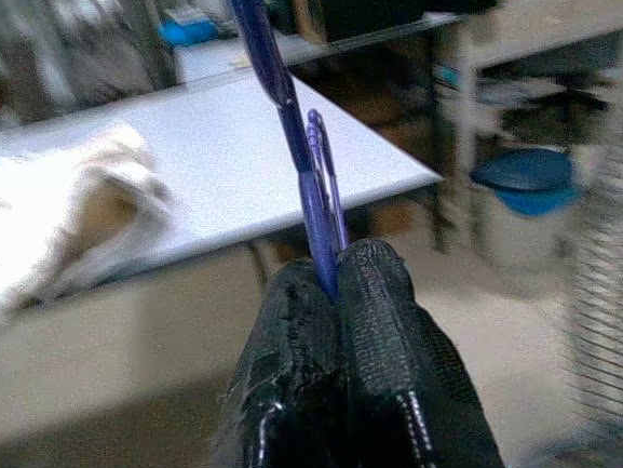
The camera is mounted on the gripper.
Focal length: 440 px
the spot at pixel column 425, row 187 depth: 0.399 metres
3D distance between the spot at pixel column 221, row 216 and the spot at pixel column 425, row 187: 0.192 metres
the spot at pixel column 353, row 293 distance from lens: 0.074 metres
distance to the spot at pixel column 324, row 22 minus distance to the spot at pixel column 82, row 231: 0.644 metres
